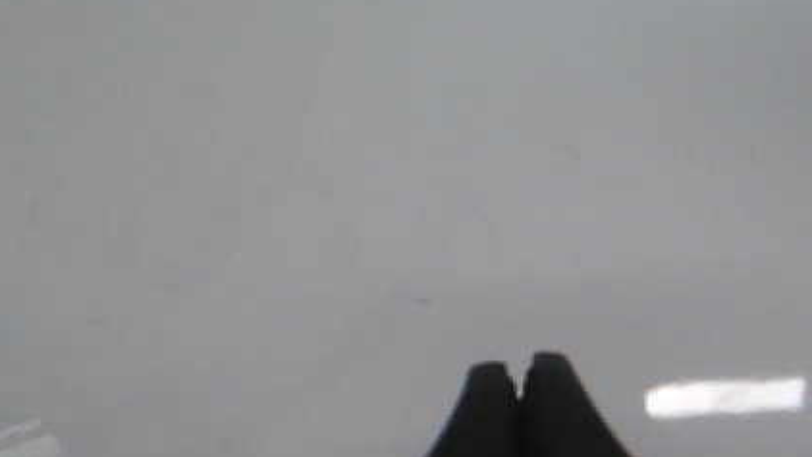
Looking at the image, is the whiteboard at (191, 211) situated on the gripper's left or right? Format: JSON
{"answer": "left"}

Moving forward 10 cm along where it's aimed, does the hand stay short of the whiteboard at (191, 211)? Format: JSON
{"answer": true}

